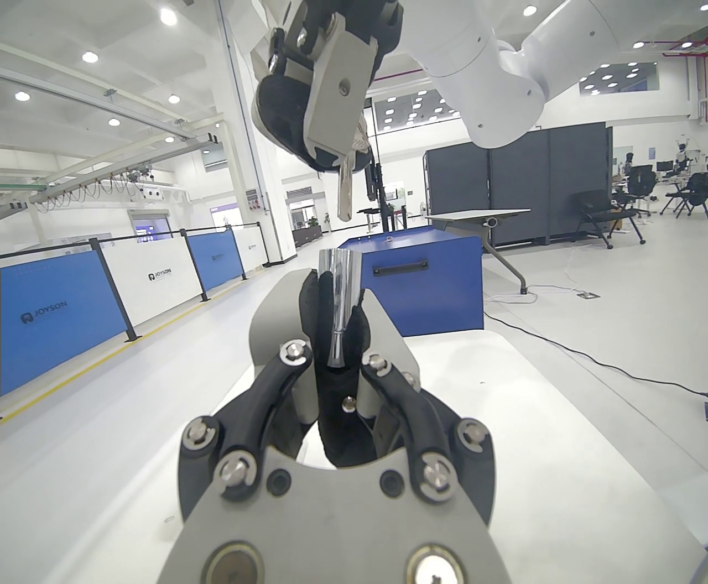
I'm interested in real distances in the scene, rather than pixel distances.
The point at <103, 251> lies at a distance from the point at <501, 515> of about 13 ft.
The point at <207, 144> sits 18 ft from the camera.
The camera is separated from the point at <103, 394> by 6 ft.
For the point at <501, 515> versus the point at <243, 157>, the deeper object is the point at <243, 157>.
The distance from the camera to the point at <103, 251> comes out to 10 ft.
